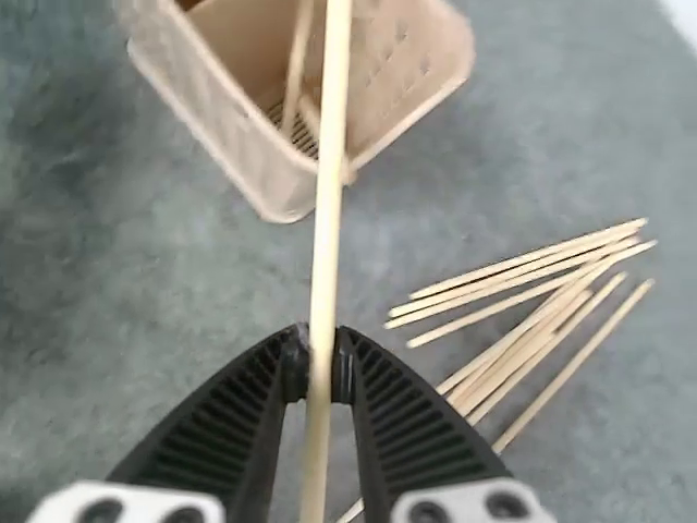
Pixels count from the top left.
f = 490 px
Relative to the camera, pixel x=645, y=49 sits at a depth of 38.1 cm.
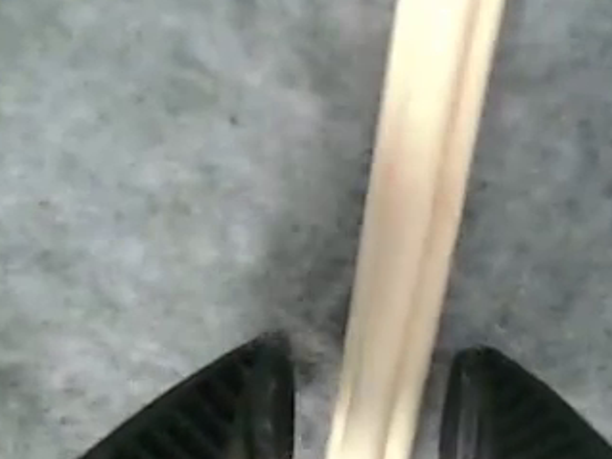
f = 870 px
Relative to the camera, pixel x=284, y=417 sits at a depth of 12.3 cm.
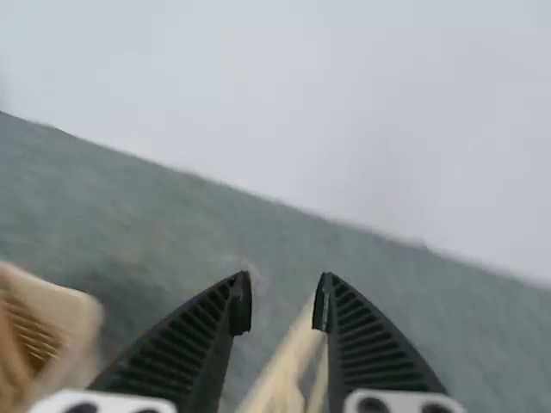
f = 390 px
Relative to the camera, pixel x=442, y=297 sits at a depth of 44.0 cm.
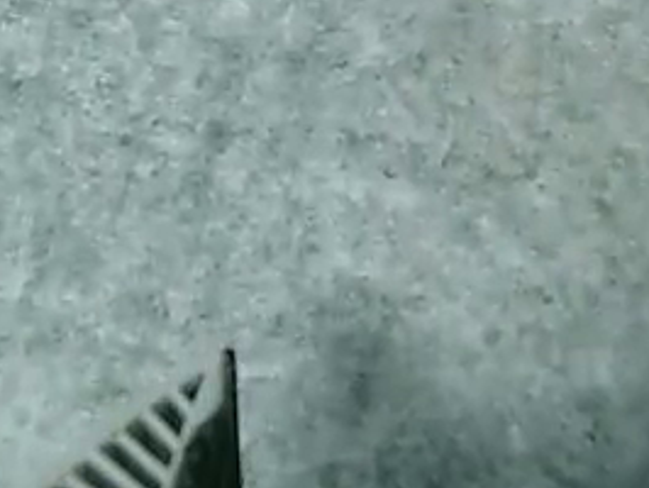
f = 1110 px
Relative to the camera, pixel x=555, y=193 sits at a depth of 14.0 cm.
